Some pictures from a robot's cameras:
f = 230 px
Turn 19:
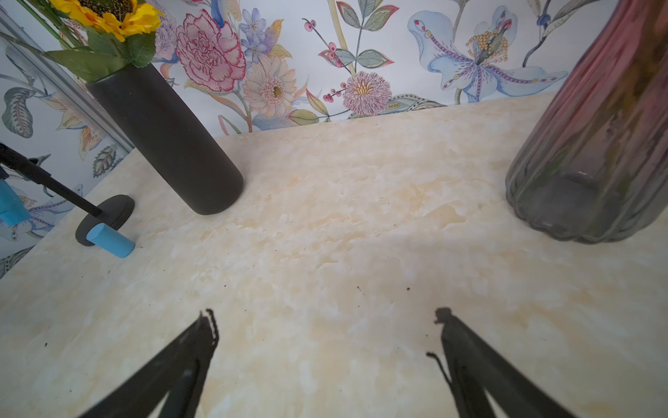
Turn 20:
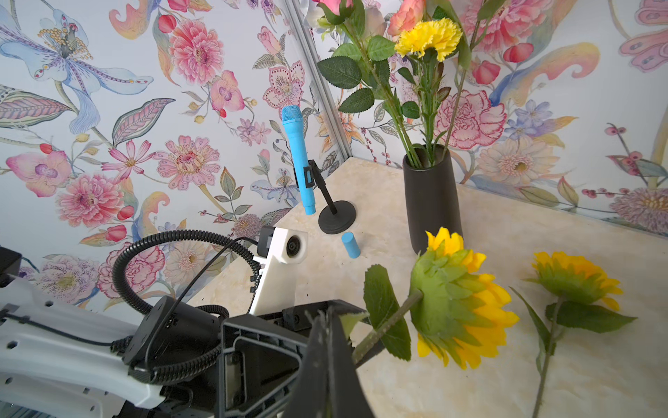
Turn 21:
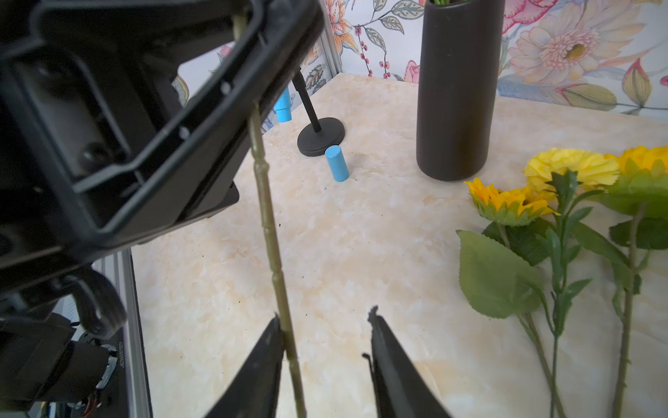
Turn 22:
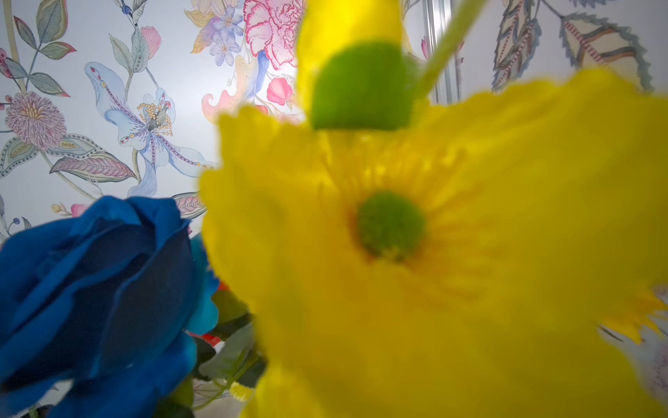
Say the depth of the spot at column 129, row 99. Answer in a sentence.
The range from the camera to the spot at column 129, row 99 is 0.425 m.

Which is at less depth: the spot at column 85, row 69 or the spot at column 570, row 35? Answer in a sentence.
Between the spot at column 85, row 69 and the spot at column 570, row 35, the lens is nearest to the spot at column 570, row 35.

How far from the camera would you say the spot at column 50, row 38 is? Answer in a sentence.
The camera sees the spot at column 50, row 38 at a depth of 0.400 m.

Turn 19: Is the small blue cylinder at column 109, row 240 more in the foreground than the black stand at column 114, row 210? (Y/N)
Y

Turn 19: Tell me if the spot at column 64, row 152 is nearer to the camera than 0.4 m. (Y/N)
N

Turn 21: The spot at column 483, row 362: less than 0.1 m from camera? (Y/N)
N

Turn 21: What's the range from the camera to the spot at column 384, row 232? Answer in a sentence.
Measured from the camera, the spot at column 384, row 232 is 0.340 m away.

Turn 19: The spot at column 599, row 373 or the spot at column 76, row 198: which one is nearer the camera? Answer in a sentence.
Comparing the spot at column 599, row 373 with the spot at column 76, row 198, the nearer to the camera is the spot at column 599, row 373.

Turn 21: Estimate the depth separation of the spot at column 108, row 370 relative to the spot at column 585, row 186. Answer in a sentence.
The depth of the spot at column 108, row 370 minus the depth of the spot at column 585, row 186 comes out to 0.087 m.

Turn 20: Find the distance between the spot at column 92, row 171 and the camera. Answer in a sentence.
The z-distance from the camera to the spot at column 92, row 171 is 0.519 m.

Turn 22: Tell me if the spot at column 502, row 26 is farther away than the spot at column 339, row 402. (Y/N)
Y

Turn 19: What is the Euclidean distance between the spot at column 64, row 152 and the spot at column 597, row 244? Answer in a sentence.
The spot at column 64, row 152 and the spot at column 597, row 244 sit about 1.005 m from each other.

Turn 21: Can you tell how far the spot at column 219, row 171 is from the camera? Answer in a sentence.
The z-distance from the camera to the spot at column 219, row 171 is 0.070 m.

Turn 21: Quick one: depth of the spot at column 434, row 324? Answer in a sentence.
The scene depth at the spot at column 434, row 324 is 0.253 m.

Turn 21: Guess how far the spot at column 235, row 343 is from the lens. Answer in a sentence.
The scene depth at the spot at column 235, row 343 is 0.314 m.

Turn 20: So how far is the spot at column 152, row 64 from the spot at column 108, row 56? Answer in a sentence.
As the crow flies, the spot at column 152, row 64 to the spot at column 108, row 56 is 0.073 m.

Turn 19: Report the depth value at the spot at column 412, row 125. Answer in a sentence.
In camera coordinates, the spot at column 412, row 125 has a depth of 0.386 m.

